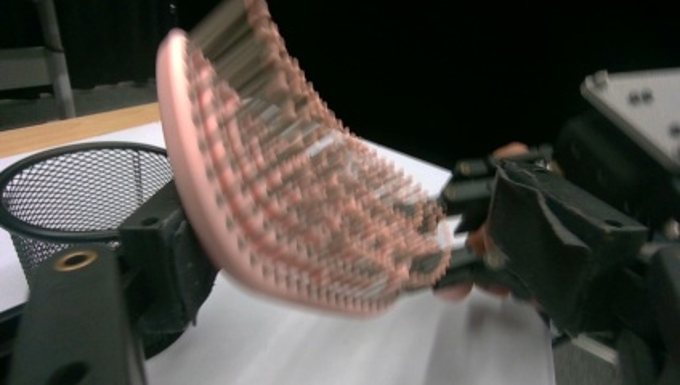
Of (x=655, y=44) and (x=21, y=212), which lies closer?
(x=21, y=212)

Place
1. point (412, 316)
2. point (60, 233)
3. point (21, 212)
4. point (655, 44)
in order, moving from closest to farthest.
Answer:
1. point (60, 233)
2. point (21, 212)
3. point (412, 316)
4. point (655, 44)

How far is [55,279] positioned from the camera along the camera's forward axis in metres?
0.067

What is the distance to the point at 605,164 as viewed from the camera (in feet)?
0.533

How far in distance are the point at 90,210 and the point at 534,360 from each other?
324 mm

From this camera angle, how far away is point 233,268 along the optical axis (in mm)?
83

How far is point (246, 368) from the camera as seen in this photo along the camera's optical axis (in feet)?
0.686

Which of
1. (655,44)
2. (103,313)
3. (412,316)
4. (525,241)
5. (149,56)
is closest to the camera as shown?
(103,313)

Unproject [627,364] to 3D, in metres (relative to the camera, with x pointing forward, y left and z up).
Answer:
(0.066, -0.055, -0.033)

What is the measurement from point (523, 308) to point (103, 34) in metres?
2.393

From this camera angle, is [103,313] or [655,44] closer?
[103,313]

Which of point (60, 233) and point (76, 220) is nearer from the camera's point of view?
point (60, 233)

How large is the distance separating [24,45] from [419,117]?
158.9 centimetres

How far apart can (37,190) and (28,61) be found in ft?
5.442

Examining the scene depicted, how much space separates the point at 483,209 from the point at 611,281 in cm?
13.5

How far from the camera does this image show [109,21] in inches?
75.14

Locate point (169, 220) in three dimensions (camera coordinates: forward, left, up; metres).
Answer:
(0.071, 0.035, -0.006)

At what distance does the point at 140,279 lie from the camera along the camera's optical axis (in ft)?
0.241

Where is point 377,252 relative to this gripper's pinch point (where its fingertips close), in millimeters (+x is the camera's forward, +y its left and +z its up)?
(25, -5, -21)

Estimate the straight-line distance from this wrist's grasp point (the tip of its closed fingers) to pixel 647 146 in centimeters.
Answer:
12.7

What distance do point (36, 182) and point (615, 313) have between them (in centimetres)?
23.7

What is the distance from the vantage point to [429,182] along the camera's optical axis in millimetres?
476

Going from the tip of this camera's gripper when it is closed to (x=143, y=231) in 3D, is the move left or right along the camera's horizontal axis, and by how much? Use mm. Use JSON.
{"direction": "left", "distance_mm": 49}

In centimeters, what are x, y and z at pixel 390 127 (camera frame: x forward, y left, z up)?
(121.2, -17.6, 22.7)

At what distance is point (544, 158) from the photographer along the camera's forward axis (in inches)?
8.13

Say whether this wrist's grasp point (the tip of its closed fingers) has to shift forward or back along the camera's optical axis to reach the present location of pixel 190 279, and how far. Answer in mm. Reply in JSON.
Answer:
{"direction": "back", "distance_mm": 34}

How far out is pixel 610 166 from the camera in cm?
16.0
